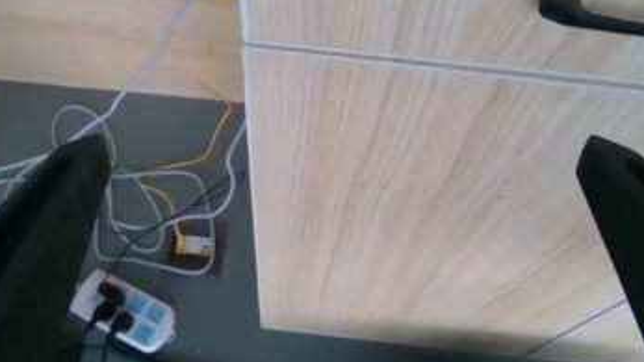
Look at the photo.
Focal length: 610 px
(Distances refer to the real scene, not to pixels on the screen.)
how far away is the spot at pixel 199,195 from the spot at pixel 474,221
around 63.3cm
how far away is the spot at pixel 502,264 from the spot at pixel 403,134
around 28.0cm
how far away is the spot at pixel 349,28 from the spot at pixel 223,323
around 75.7cm
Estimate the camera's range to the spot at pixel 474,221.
around 57.4cm
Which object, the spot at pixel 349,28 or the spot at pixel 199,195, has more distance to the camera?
the spot at pixel 199,195
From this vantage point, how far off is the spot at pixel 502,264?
around 66.4cm
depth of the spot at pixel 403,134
around 45.1cm
